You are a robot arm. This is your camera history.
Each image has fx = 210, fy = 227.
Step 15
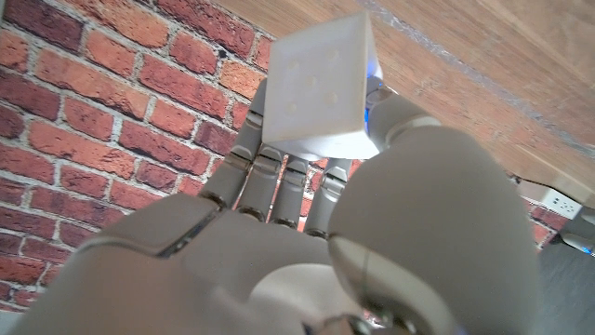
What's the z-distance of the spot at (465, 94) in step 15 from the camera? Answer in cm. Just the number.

29.7

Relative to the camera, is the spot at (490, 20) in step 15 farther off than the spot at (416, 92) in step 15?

no

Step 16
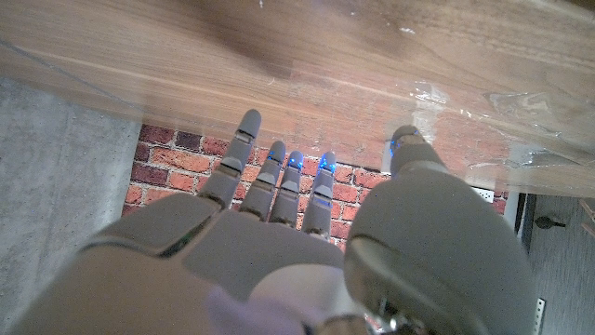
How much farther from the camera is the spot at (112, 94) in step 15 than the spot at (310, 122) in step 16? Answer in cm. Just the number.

8.6

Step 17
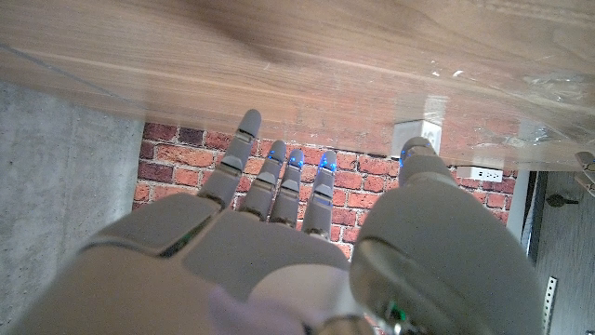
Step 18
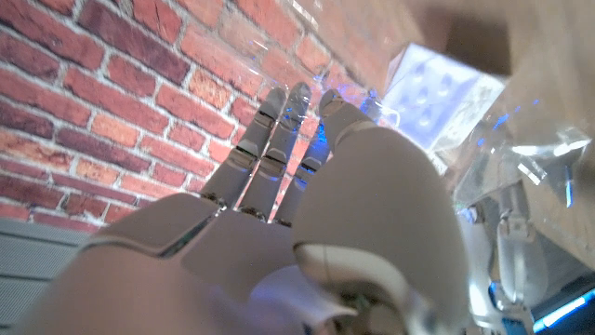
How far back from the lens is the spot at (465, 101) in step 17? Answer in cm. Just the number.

23.7

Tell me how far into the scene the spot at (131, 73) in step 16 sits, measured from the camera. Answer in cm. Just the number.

27.2

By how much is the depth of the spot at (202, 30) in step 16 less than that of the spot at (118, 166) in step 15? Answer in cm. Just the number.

31.8

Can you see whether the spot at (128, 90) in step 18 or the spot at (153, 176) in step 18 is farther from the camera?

spot at (153, 176) in step 18

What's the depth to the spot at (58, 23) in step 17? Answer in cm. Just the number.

18.8

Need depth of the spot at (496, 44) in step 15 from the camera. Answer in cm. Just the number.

18.5

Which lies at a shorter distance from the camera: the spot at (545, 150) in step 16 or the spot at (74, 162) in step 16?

spot at (545, 150) in step 16

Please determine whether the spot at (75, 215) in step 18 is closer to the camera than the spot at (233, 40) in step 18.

no

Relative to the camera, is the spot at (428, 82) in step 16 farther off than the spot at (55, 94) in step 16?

no

